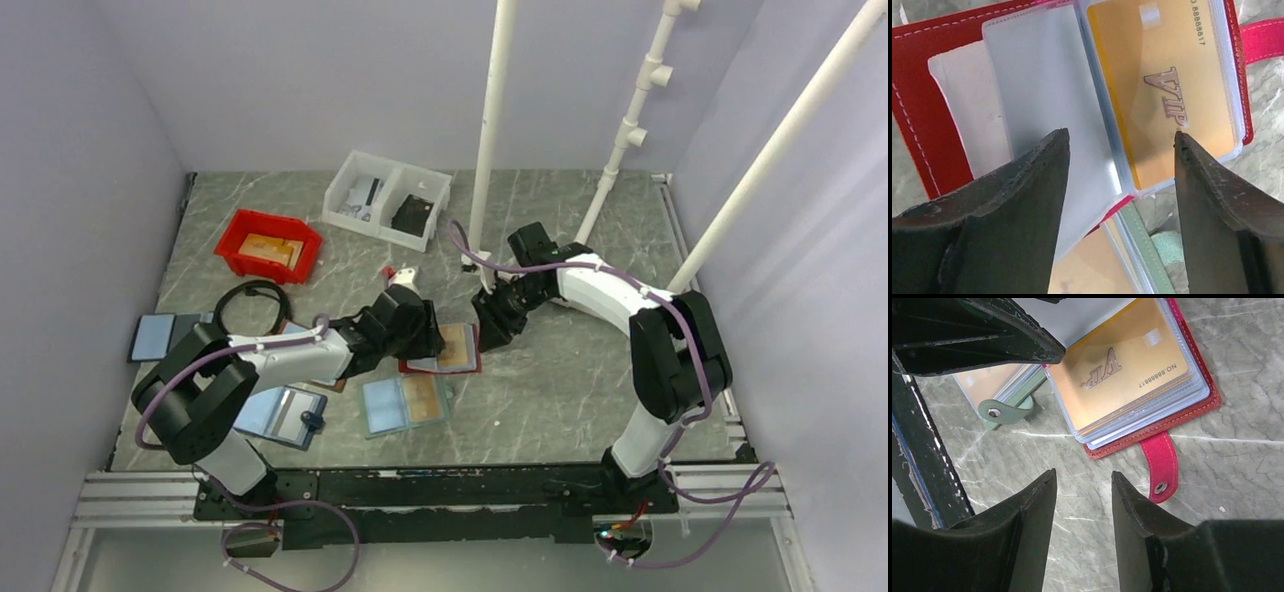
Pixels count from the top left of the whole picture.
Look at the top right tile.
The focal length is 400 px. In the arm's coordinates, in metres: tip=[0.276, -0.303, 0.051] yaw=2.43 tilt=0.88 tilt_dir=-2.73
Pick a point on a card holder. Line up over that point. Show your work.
Card holder: at (905, 98)
Where the gripper would land: (1098, 126)
Gap right in the image ≈ -0.070 m
Gap up in the image ≈ 0.017 m
Image right, in the arm's axes = (cos(yaw), sin(yaw)) = (cos(2.43), sin(2.43)) = (-0.757, 0.653)
Image up, in the arm's axes = (-sin(yaw), cos(yaw)) = (-0.653, -0.757)
Move = gap right × image right + gap up × image up = -0.070 × (-0.757, 0.653) + 0.017 × (-0.653, -0.757) = (0.042, -0.059) m
Goal = tip + move = (0.276, -0.303) + (0.042, -0.059) = (0.318, -0.362) m
Distance to move = √(0.042² + (-0.059)²) = 0.072 m
Already lined up (within 0.02 m)? 0.072 ≥ 0.02, so no
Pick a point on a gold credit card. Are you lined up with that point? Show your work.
Gold credit card: at (1163, 79)
Where the gripper would land: (1098, 126)
Gap right in the image ≈ 0.028 m
Gap up in the image ≈ 0.021 m
Image right, in the arm's axes = (cos(yaw), sin(yaw)) = (cos(2.43), sin(2.43)) = (-0.757, 0.653)
Image up, in the arm's axes = (-sin(yaw), cos(yaw)) = (-0.653, -0.757)
Move = gap right × image right + gap up × image up = 0.028 × (-0.757, 0.653) + 0.021 × (-0.653, -0.757) = (-0.035, 0.002) m
Goal = tip + move = (0.276, -0.303) + (-0.035, 0.002) = (0.241, -0.301) m
Distance to move = √((-0.035)² + 0.002²) = 0.035 m
Lined up (within 0.02 m)? 0.035 ≥ 0.02, so no
